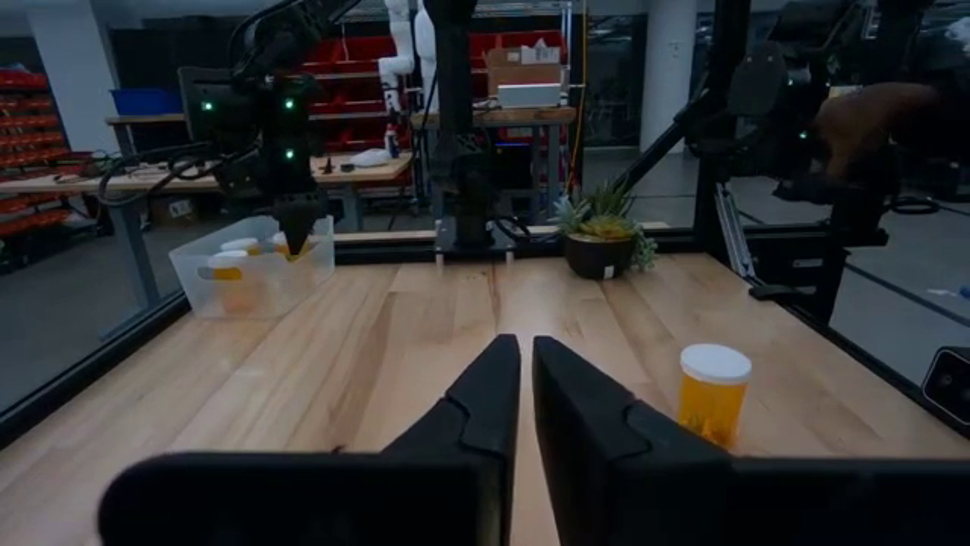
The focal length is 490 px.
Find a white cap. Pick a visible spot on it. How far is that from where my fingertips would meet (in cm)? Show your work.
Where the fingertips would meet: at (534, 362), depth ≈ 11.0 cm
White cap: at (716, 364), depth ≈ 33.7 cm
Ahead = object depth − fingertip depth = 33.7 − 11.0 = 22.7 cm
Right of the fingertips ≈ 14.6 cm
Down from the fingertips ≈ 4.2 cm
Distance = √(ahead² + right² + down²) = √(22.7² + 14.6² + 4.2²) = 27.3 cm
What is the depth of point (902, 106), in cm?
40.9
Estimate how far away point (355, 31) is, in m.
3.360
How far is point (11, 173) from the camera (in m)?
2.414
